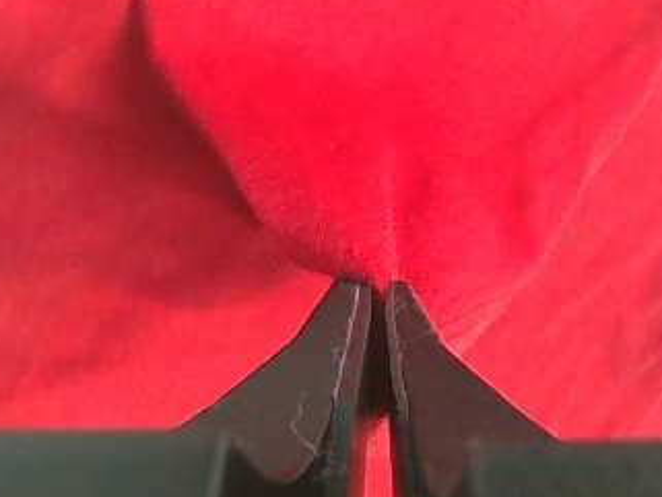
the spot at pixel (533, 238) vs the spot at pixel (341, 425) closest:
the spot at pixel (341, 425)
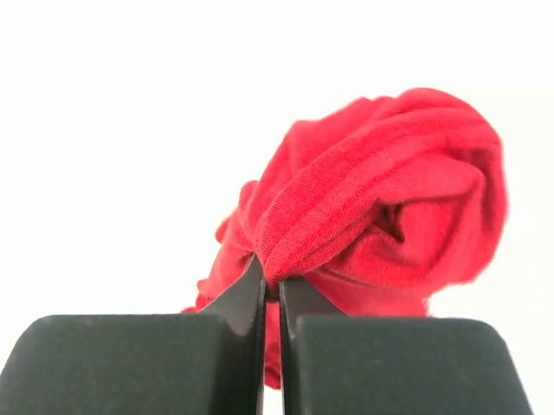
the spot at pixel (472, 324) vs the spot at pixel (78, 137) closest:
the spot at pixel (472, 324)
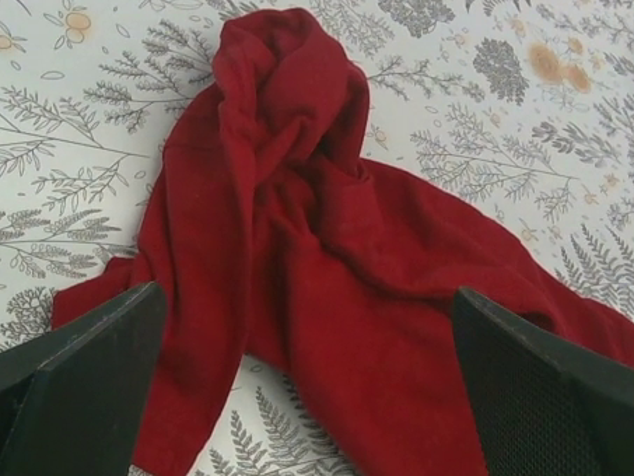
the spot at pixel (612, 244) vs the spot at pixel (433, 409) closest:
the spot at pixel (433, 409)
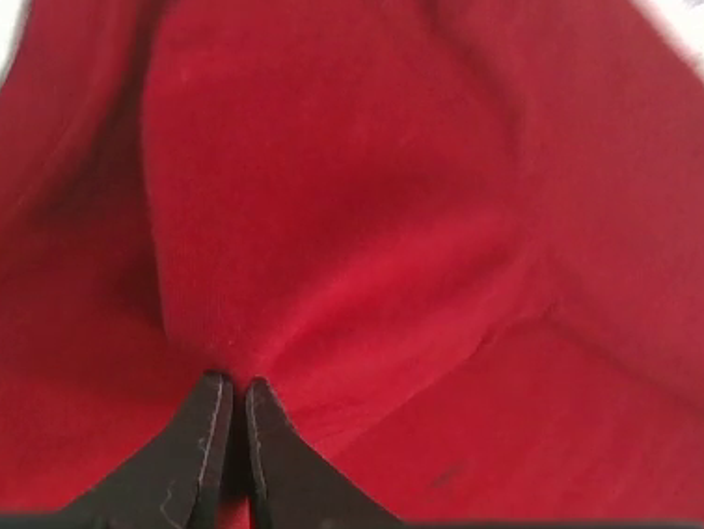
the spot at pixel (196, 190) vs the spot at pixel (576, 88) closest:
the spot at pixel (196, 190)
